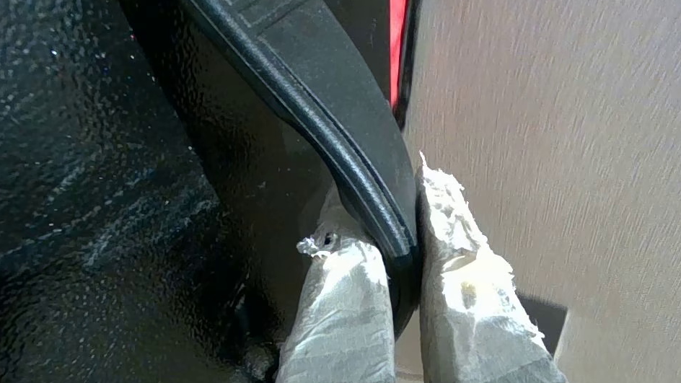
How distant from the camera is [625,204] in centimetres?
28.2

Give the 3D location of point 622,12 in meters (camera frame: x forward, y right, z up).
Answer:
(0.228, 0.141, 0.089)

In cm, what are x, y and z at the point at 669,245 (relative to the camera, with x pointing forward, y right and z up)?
(28.3, 20.8, -3.4)

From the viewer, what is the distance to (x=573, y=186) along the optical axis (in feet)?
0.960

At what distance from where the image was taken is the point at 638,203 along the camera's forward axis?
0.911ft

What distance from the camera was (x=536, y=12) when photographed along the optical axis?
0.248 metres

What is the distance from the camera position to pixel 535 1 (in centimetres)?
24.6

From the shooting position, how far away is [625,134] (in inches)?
10.23

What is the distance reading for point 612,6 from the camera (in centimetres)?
22.9

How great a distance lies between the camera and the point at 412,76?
30.4 cm

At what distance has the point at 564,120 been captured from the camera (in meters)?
0.272
